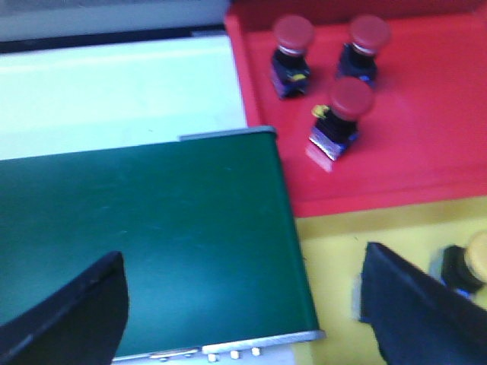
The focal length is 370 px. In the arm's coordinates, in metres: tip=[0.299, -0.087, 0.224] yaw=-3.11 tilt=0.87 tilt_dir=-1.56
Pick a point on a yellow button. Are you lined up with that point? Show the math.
Yellow button: pixel (475, 252)
Going straight down, the gripper lands at: (246, 332)
Gap right in the image ≈ 0.160 m
Gap up in the image ≈ 0.050 m
Image right, in the arm's axes = (cos(yaw), sin(yaw)) = (cos(-3.11), sin(-3.11)) = (-1.000, -0.032)
Image up, in the arm's axes = (-sin(yaw), cos(yaw)) = (0.032, -1.000)
Move = gap right × image right + gap up × image up = 0.160 × (-1.000, -0.032) + 0.050 × (0.032, -1.000) = (-0.158, -0.055) m
New position = tip + move = (0.299, -0.087) + (-0.158, -0.055) = (0.141, -0.142) m
Length of the move = √((-0.158)² + (-0.055)²) = 0.167 m
Lined up (within 0.02 m)? 0.167 ≥ 0.02, so no
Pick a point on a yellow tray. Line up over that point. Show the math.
Yellow tray: pixel (418, 230)
Going straight down, the gripper lands at: (246, 332)
Gap right in the image ≈ 0.159 m
Gap up in the image ≈ 0.093 m
Image right, in the arm's axes = (cos(yaw), sin(yaw)) = (cos(-3.11), sin(-3.11)) = (-1.000, -0.032)
Image up, in the arm's axes = (-sin(yaw), cos(yaw)) = (0.032, -1.000)
Move = gap right × image right + gap up × image up = 0.159 × (-1.000, -0.032) + 0.093 × (0.032, -1.000) = (-0.156, -0.098) m
New position = tip + move = (0.299, -0.087) + (-0.156, -0.098) = (0.143, -0.185) m
Length of the move = √((-0.156)² + (-0.098)²) = 0.184 m
Already lined up (within 0.02 m)? 0.184 ≥ 0.02, so no
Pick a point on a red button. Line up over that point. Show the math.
Red button: pixel (352, 96)
Going straight down, the gripper lands at: (246, 332)
Gap right in the image ≈ 0.091 m
Gap up in the image ≈ 0.178 m
Image right, in the arm's axes = (cos(yaw), sin(yaw)) = (cos(-3.11), sin(-3.11)) = (-1.000, -0.032)
Image up, in the arm's axes = (-sin(yaw), cos(yaw)) = (0.032, -1.000)
Move = gap right × image right + gap up × image up = 0.091 × (-1.000, -0.032) + 0.178 × (0.032, -1.000) = (-0.085, -0.181) m
New position = tip + move = (0.299, -0.087) + (-0.085, -0.181) = (0.214, -0.268) m
Length of the move = √((-0.085)² + (-0.181)²) = 0.200 m
Already lined up (within 0.02 m)? 0.200 ≥ 0.02, so no
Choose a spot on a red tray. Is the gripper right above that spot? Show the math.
Red tray: pixel (420, 148)
Going straight down, the gripper lands at: (246, 332)
Gap right in the image ≈ 0.178 m
Gap up in the image ≈ 0.176 m
Image right, in the arm's axes = (cos(yaw), sin(yaw)) = (cos(-3.11), sin(-3.11)) = (-1.000, -0.032)
Image up, in the arm's axes = (-sin(yaw), cos(yaw)) = (0.032, -1.000)
Move = gap right × image right + gap up × image up = 0.178 × (-1.000, -0.032) + 0.176 × (0.032, -1.000) = (-0.172, -0.182) m
New position = tip + move = (0.299, -0.087) + (-0.172, -0.182) = (0.127, -0.269) m
Length of the move = √((-0.172)² + (-0.182)²) = 0.250 m
Lined up (within 0.02 m)? 0.250 ≥ 0.02, so no
